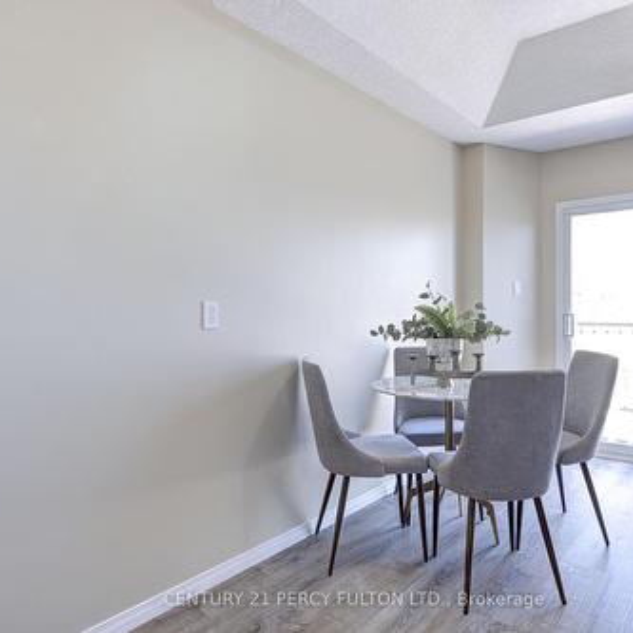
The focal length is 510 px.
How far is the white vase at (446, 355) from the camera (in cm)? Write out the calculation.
Opposite edges: (425, 347), (462, 347)
Real size ≈ 19.9 cm
Size in the image = 462 - 425 = 37 px
Depth = focal length × real size / size in the image = 510 × 19.9 / 37 = 274.3 cm
